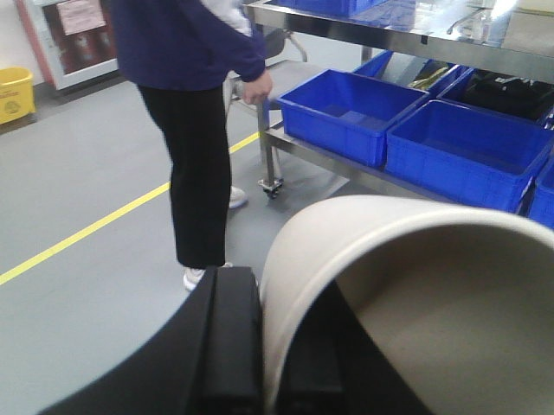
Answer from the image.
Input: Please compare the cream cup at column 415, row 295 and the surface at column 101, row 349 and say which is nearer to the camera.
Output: cream cup at column 415, row 295
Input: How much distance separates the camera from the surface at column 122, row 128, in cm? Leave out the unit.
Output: 279.9
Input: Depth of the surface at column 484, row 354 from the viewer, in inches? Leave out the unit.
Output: 4.7
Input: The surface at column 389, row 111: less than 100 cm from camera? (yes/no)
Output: No.
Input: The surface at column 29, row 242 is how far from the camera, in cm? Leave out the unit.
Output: 193.2
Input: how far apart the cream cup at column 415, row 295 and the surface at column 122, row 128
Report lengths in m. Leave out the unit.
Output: 2.868
